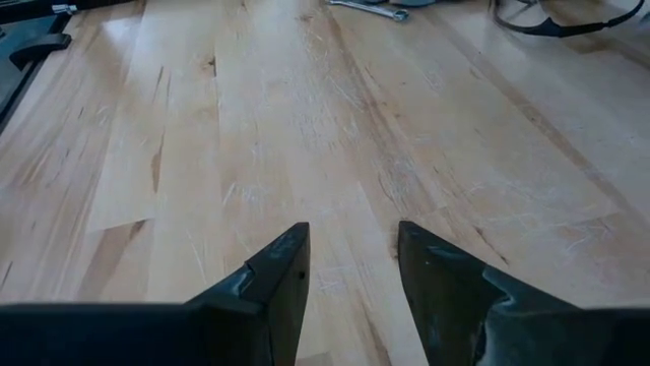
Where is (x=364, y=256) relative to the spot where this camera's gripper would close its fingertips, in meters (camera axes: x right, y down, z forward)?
(0.012, 0.022, 0.071)

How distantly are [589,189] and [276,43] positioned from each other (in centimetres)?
28.8

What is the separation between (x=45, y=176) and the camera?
0.796 ft

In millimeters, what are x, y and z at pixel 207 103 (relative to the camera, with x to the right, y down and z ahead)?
(-98, -67, 282)

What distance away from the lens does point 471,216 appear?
0.621 ft

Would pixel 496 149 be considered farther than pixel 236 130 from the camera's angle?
No

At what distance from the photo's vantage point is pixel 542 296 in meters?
0.06

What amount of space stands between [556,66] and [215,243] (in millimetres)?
296

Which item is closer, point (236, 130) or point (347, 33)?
point (236, 130)

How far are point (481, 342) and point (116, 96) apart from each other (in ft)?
1.13

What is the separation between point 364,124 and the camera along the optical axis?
0.25 meters

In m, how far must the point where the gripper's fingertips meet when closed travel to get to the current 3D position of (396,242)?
0.08

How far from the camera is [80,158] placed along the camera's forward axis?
252 millimetres

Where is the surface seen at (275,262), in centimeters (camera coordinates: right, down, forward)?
(-1.1, 1.8, 7.4)

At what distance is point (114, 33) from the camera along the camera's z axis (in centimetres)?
38.7

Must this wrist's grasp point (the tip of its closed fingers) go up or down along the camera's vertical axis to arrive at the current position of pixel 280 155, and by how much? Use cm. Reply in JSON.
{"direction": "up", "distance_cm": 3.8}

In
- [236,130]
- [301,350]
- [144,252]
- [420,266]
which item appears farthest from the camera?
[236,130]

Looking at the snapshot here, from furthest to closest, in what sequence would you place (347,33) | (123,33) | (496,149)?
(123,33) > (347,33) > (496,149)

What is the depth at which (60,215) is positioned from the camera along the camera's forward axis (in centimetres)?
21.8

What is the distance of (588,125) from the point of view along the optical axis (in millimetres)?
226

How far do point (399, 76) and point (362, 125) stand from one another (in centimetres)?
7.0

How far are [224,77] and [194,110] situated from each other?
0.159ft

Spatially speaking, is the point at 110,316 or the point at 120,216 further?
the point at 120,216

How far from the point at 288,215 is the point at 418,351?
0.328 ft

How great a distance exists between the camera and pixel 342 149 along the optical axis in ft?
0.76

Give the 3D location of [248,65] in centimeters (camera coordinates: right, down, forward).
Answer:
(-7.1, -11.0, 31.5)

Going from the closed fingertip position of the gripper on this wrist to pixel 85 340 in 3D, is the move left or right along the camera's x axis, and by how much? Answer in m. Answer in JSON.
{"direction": "left", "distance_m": 0.036}
